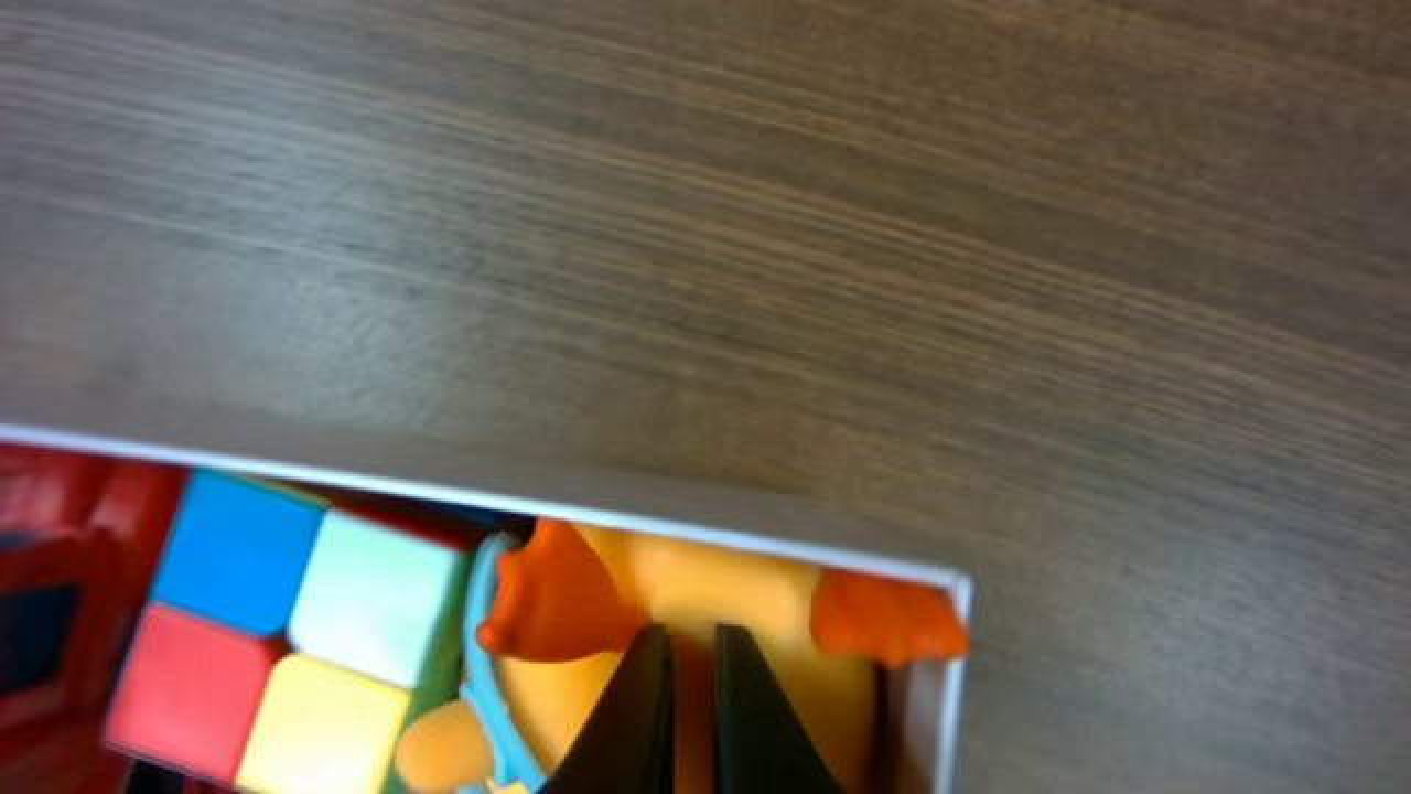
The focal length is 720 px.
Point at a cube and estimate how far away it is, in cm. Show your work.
Location: (248, 526)
Opposite edges: (215, 621), (260, 485)
Apparent size = √((260 − 215)² + (621 − 485)²) = 143 px
Actual size ≈ 2.4 cm
Distance from the camera = focal length × actual size / apparent size = 720 × 2.4 / 143 = 12.1 cm
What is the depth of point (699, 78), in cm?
17.6
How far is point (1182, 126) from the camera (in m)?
0.174
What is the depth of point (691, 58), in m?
0.177
